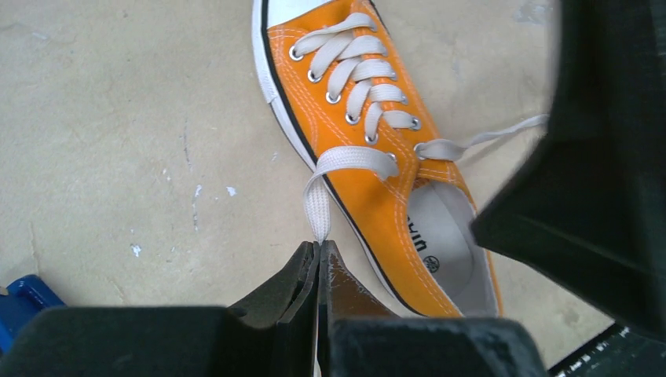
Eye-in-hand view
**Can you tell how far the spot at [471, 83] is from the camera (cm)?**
25.6

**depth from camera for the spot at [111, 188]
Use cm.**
21.7

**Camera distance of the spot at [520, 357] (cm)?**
3.1

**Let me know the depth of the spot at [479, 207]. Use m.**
0.251

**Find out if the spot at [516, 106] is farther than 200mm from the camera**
yes

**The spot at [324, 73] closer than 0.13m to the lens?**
no

